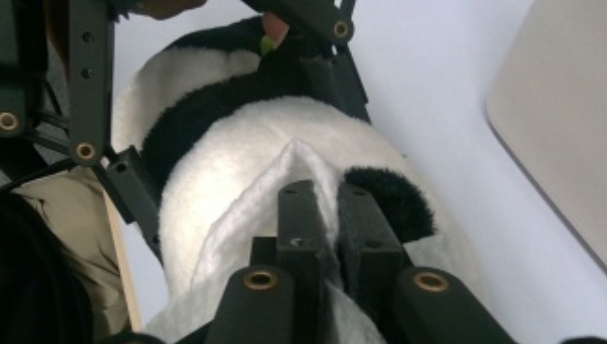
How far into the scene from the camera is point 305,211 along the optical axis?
3.57 inches

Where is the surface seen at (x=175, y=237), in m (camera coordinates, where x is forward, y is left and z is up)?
(0.111, 0.036, -0.018)

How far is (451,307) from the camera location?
0.064 meters

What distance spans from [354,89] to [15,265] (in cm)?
34.0

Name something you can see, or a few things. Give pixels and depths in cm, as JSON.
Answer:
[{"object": "white cloth", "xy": [258, 213], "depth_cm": 10.4}]

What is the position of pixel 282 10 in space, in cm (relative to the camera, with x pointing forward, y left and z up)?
(13.7, 0.7, 5.4)

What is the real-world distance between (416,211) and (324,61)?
6.7cm

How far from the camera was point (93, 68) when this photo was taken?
0.392 feet

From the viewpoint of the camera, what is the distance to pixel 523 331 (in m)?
0.247

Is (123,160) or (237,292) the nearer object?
(237,292)

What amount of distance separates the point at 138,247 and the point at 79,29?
202mm

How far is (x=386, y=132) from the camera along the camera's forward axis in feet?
1.012

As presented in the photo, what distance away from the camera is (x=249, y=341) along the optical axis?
55 mm

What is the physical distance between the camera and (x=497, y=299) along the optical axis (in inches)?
10.03

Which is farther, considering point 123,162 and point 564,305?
point 564,305

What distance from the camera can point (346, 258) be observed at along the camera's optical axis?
8.7cm

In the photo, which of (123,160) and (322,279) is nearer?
(322,279)

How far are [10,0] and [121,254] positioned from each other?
0.221 meters
